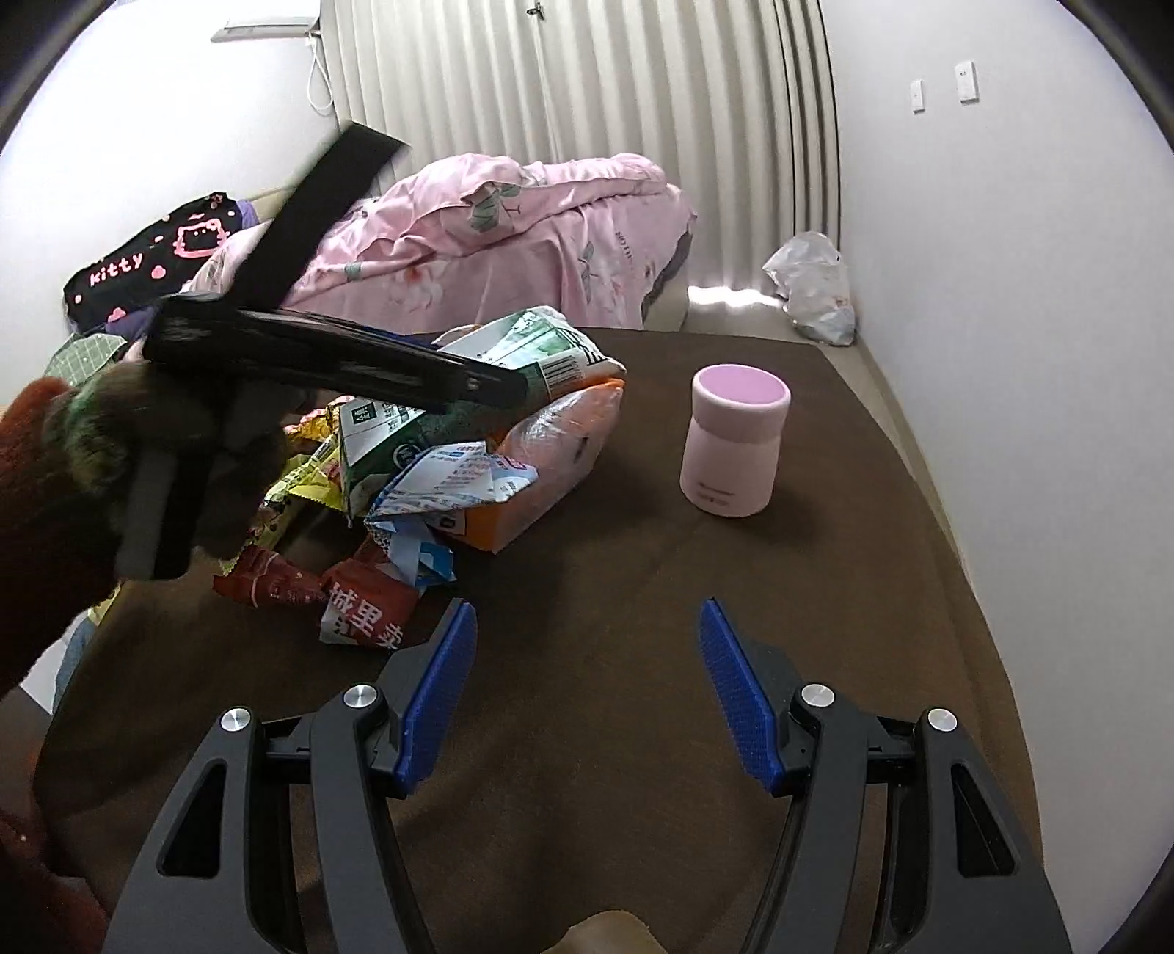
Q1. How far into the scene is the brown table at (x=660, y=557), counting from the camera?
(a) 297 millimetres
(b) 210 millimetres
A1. b

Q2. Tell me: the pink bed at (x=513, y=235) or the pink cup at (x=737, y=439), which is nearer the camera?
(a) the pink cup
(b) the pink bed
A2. a

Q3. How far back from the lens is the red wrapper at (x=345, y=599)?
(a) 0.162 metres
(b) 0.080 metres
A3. a

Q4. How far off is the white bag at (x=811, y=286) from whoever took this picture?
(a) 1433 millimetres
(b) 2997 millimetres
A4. a

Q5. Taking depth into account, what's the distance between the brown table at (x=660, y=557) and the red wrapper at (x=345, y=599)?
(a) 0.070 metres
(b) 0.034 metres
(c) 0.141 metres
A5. c

